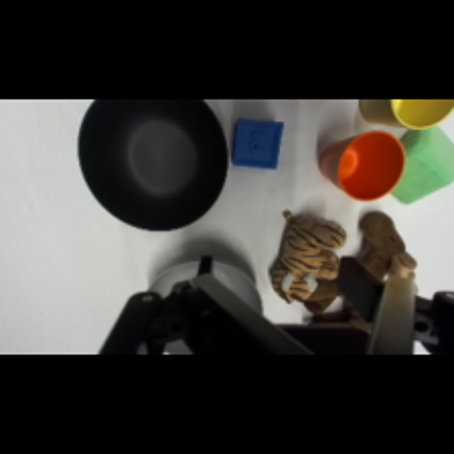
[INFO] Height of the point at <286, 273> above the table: 0.041 metres
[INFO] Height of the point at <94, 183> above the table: 0.055 metres
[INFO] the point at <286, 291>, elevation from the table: 0.052 metres
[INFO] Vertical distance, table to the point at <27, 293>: 0.000 metres
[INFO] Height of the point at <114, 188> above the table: 0.032 metres
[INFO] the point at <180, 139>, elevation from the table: 0.000 metres
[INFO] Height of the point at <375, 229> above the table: 0.031 metres
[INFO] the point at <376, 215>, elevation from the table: 0.022 metres
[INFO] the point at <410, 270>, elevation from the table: 0.065 metres
